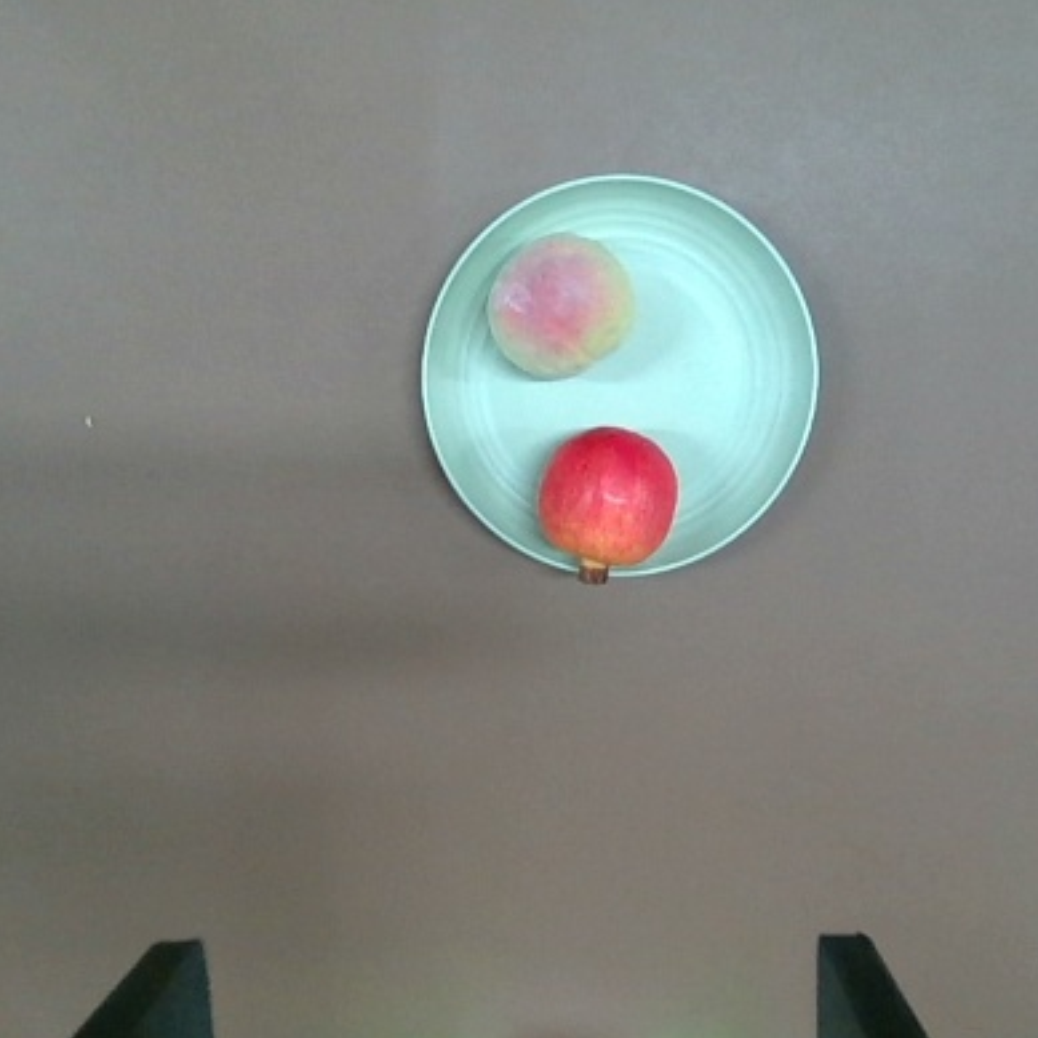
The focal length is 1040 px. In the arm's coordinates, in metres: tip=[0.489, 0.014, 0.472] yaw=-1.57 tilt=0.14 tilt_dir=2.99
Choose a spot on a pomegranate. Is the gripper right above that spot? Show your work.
Pomegranate: pixel (609, 486)
Where the gripper would land: (570, 497)
Gap right in the image: about 0.021 m
Gap up in the image: about 0.006 m
Image right, in the arm's axes = (cos(yaw), sin(yaw)) = (cos(-1.57), sin(-1.57)) = (0.001, -1.000)
Image up, in the arm's axes = (-sin(yaw), cos(yaw)) = (1.000, 0.001)
Move = gap right * image right + gap up * image up = 0.021 * (0.001, -1.000) + 0.006 * (1.000, 0.001) = (0.006, -0.021) m
Goal = tip + move = (0.489, 0.014) + (0.006, -0.021) = (0.495, -0.007) m
Length of the move = sqrt(0.006^2 + (-0.021)^2) = 0.022 m
Lined up (within 0.02 m)? 0.022 >= 0.02, so no
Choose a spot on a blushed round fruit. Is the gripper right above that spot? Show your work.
Blushed round fruit: pixel (561, 305)
Where the gripper would land: (570, 497)
Gap right in the image: about -0.003 m
Gap up in the image: about 0.100 m
Image right, in the arm's axes = (cos(yaw), sin(yaw)) = (cos(-1.57), sin(-1.57)) = (0.001, -1.000)
Image up, in the arm's axes = (-sin(yaw), cos(yaw)) = (1.000, 0.001)
Move = gap right * image right + gap up * image up = -0.003 * (0.001, -1.000) + 0.100 * (1.000, 0.001) = (0.100, 0.003) m
Goal = tip + move = (0.489, 0.014) + (0.100, 0.003) = (0.589, 0.017) m
Length of the move = sqrt(0.100^2 + 0.003^2) = 0.100 m
Lined up (within 0.02 m)? 0.100 >= 0.02, so no
